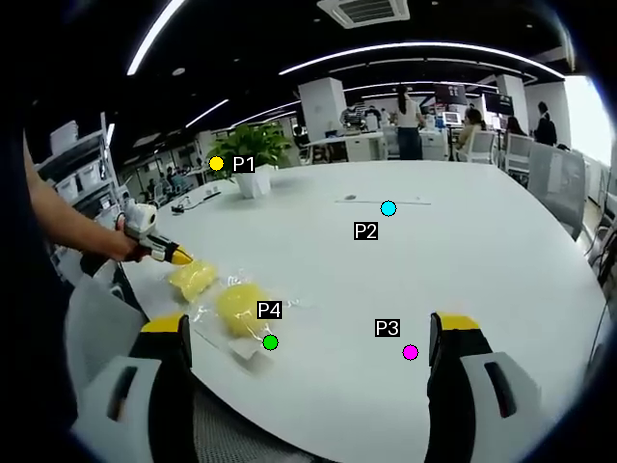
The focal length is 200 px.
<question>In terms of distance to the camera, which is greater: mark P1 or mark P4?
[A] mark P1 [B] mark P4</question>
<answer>A</answer>
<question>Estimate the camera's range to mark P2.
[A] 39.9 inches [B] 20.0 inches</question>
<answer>B</answer>
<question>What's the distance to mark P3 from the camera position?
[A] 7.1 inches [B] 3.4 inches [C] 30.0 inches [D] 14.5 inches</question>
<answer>A</answer>
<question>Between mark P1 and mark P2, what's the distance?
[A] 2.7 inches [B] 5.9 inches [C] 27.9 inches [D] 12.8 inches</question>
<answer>C</answer>
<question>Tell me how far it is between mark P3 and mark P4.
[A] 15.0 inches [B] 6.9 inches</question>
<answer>B</answer>
